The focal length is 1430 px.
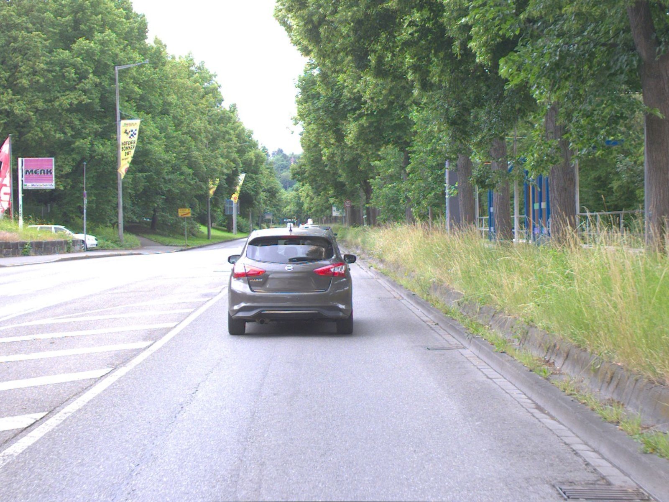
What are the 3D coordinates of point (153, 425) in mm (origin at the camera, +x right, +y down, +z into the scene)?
(-1395, 1333, 11012)

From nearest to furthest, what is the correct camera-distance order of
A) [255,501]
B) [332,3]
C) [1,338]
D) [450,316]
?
[255,501] → [1,338] → [450,316] → [332,3]

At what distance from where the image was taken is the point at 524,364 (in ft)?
48.2

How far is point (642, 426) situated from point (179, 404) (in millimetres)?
4311

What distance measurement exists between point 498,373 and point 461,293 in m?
10.2

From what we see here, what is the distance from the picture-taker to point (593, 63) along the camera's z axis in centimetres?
1859

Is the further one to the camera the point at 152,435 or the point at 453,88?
the point at 453,88

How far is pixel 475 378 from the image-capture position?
1463 cm

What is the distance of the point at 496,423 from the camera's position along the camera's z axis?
1122 centimetres

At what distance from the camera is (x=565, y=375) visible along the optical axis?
13216 mm

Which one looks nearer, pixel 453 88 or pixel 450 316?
pixel 450 316

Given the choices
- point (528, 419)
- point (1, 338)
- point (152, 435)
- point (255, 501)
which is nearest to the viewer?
point (255, 501)

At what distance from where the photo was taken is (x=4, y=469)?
8958 mm

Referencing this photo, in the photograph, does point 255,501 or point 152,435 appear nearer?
point 255,501

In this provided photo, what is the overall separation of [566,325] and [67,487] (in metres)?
7.51

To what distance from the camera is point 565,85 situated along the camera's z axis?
779 inches

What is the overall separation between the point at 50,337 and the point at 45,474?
1095 centimetres

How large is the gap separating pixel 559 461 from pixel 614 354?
3.12m

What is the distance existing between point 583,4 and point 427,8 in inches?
415

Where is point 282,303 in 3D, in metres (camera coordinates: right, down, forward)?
(-0.70, 0.70, 19.11)

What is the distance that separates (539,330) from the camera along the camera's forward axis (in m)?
16.3

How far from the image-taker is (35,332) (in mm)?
20317

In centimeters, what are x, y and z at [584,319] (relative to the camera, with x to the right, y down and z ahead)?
(231, 63, 1325)
